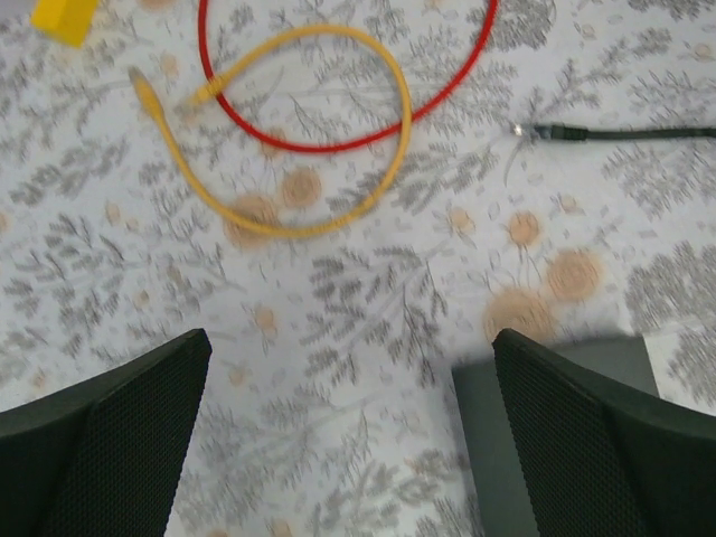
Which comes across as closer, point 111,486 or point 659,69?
point 111,486

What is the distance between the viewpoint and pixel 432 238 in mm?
297

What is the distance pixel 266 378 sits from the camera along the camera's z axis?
307mm

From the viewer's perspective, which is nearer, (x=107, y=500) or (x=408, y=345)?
(x=107, y=500)

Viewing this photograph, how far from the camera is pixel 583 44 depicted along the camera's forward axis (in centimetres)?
29.3

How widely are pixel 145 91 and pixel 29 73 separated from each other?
11.1 cm

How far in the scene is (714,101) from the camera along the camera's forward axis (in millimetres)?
273

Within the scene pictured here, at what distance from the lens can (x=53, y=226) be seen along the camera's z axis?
35.6 centimetres

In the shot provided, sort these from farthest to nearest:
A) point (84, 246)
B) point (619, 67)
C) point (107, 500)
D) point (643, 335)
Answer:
point (84, 246)
point (619, 67)
point (643, 335)
point (107, 500)

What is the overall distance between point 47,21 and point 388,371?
353 millimetres

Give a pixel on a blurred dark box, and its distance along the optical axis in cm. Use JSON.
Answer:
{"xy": [610, 356], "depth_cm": 24.4}

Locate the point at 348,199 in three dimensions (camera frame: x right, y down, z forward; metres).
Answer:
(-0.006, -0.044, 0.311)

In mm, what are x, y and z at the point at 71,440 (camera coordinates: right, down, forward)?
(-47, 28, 78)

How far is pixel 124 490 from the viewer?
95mm

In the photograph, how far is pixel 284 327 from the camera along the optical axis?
0.309 m

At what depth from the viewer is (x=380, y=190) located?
30.3cm

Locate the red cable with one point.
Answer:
[328,148]

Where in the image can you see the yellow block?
(62, 17)

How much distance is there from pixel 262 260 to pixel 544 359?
0.766 ft
